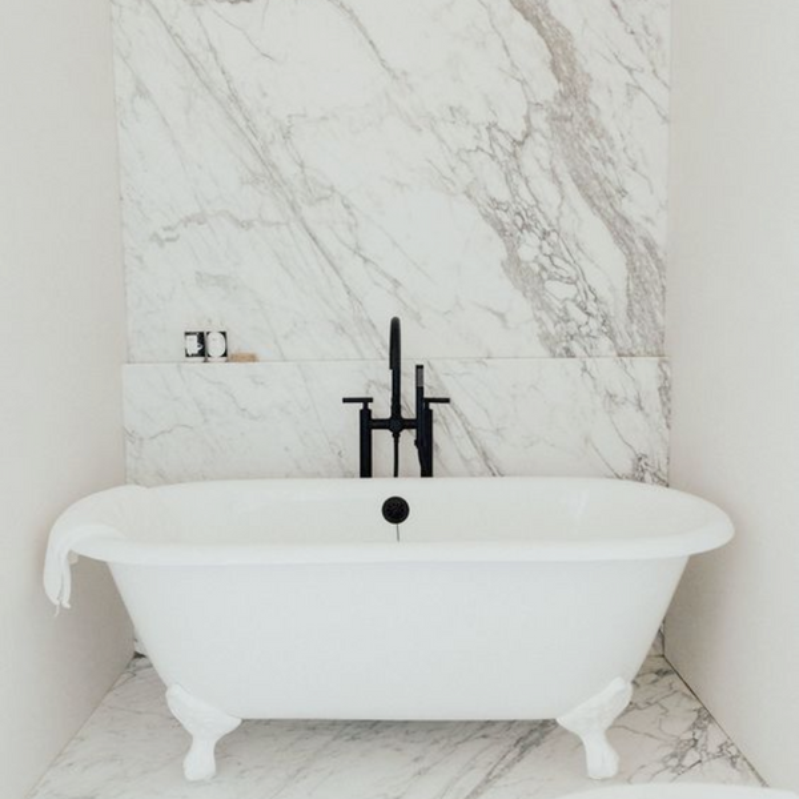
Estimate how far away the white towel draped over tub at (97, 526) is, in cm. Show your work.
Endpoints: (140, 485), (50, 602)
Physical size ≈ 31.1 cm
Size in the image = sqrt((140 - 50)^2 + (602 - 485)^2) = 148 px
Focal length ≈ 900 px
Distance from the camera = focal length * physical size / size in the image = 900 * 31.1 / 148 = 189.1 cm
